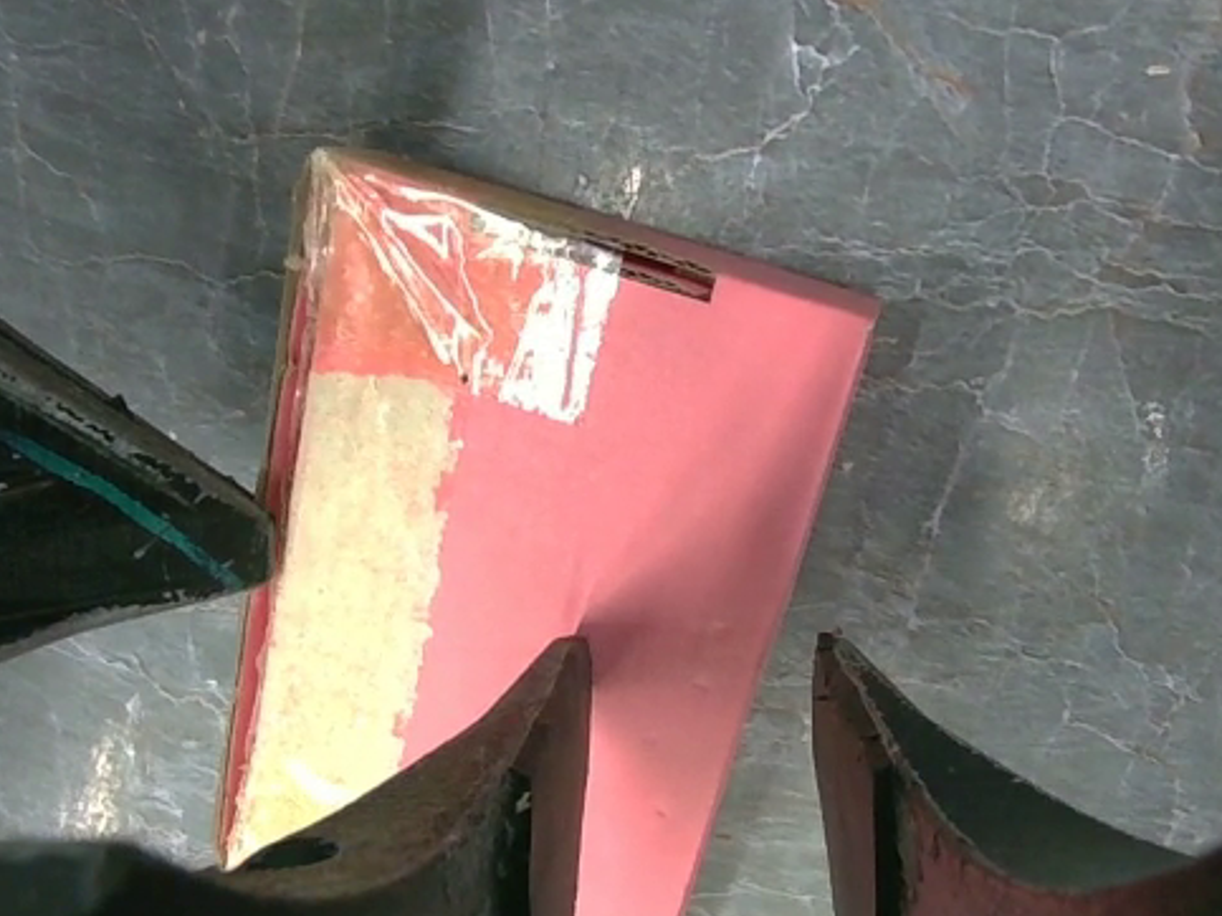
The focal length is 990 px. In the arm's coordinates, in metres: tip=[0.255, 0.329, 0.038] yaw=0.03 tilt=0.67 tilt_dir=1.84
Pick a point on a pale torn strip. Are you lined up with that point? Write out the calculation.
Pale torn strip: pixel (357, 578)
Going straight down, the gripper lands at: (701, 664)
Error right in the picture ≈ -0.054 m
Error up in the picture ≈ 0.012 m
Picture right, in the arm's axes = (cos(yaw), sin(yaw)) = (cos(0.03), sin(0.03)) = (1.000, 0.030)
Picture up, in the arm's axes = (-sin(yaw), cos(yaw)) = (-0.030, 1.000)
Move = error right · picture right + error up · picture up = -0.054 · (1.000, 0.030) + 0.012 · (-0.030, 1.000) = (-0.054, 0.010) m
New position = tip + move = (0.255, 0.329) + (-0.054, 0.010) = (0.201, 0.339) m
Length of the move = √((-0.054)² + 0.010²) = 0.055 m
Lined up (within 0.02 m)? 0.055 ≥ 0.02, so no
